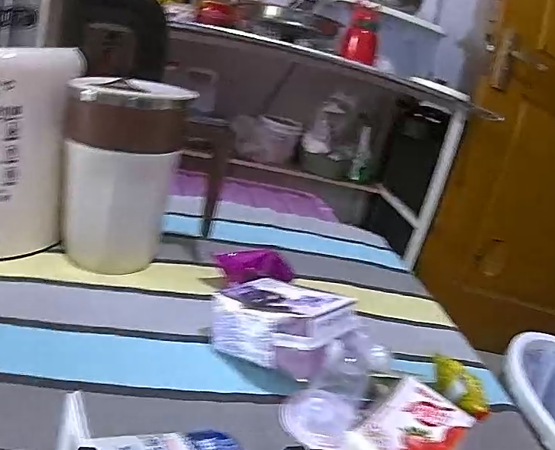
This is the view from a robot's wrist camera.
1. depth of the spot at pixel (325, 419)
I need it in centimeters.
23.1 cm.
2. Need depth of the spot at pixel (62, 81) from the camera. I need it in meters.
0.298 m.
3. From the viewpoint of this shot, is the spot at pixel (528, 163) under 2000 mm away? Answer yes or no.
Yes.
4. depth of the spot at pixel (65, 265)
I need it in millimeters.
326 mm.
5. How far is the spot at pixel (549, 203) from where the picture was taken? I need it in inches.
51.4 in.
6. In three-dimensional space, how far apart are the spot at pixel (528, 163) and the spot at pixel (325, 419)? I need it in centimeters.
128.5 cm.
